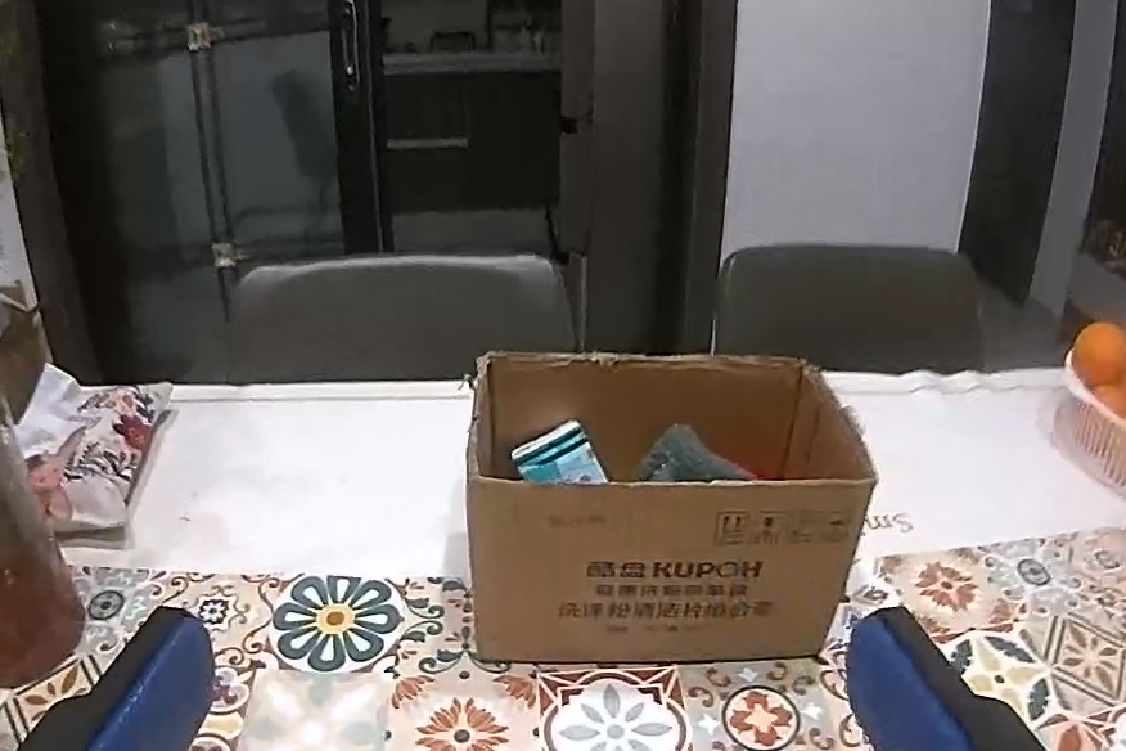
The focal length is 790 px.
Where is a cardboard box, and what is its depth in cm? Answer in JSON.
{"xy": [627, 571], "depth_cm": 44.7}
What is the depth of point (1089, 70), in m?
2.220
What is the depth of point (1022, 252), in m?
2.831
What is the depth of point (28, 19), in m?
1.350
